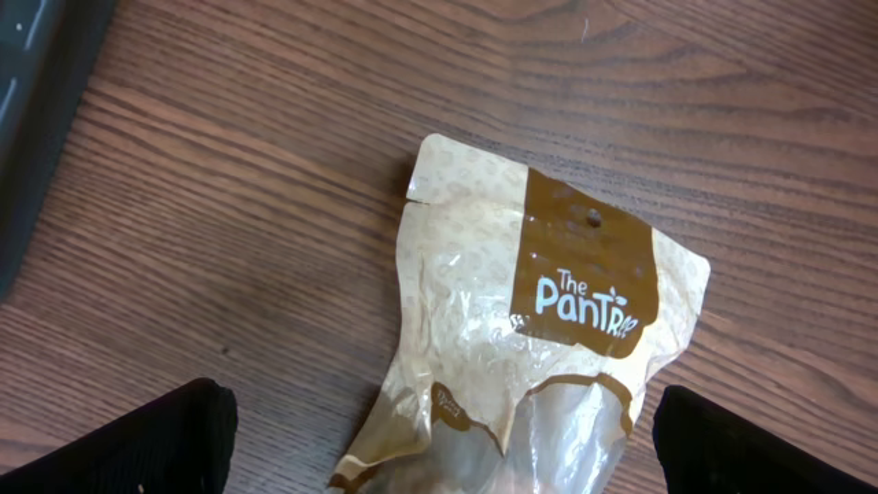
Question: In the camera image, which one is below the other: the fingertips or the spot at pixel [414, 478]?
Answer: the spot at pixel [414, 478]

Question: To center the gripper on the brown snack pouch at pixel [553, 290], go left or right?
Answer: right

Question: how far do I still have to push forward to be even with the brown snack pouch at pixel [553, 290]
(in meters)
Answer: 0.065 meters

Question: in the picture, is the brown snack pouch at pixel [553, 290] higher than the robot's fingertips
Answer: yes

